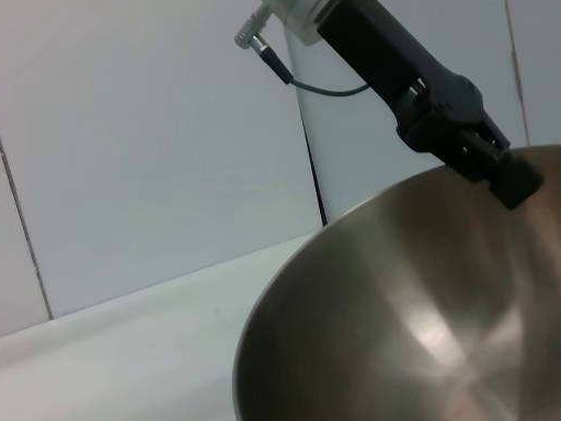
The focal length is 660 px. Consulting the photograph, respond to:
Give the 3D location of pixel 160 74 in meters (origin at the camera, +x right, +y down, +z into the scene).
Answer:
(-0.156, -0.178, 0.866)

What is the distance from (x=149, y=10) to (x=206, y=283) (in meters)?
0.36

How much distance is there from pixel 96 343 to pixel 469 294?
43.4cm

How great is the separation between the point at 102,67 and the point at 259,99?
22.2 centimetres

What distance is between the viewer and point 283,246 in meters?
0.96

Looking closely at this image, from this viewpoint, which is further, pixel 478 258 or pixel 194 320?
pixel 194 320

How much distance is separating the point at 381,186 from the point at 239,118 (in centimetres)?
22.1

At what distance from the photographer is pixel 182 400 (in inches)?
19.97

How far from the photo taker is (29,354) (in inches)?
27.79

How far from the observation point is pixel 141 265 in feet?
2.88

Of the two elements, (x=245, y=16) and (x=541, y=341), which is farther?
(x=245, y=16)

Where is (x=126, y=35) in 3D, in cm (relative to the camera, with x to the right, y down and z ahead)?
(-19.4, -22.1, 84.0)

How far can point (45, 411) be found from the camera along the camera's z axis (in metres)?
0.54

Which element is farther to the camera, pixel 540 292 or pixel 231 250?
pixel 231 250

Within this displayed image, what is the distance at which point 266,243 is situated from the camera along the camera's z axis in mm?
965

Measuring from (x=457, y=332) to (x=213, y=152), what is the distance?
22.84 inches

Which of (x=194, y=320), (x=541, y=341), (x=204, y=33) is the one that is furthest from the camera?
(x=204, y=33)

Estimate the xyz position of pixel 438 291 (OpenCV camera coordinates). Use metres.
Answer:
(0.094, 0.048, 0.396)

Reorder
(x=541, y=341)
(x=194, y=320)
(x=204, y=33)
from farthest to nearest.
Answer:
(x=204, y=33) > (x=194, y=320) > (x=541, y=341)

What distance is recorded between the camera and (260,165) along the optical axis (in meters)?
0.95

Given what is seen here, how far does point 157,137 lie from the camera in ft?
2.86

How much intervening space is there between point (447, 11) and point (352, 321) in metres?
0.41

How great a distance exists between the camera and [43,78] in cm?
79.7
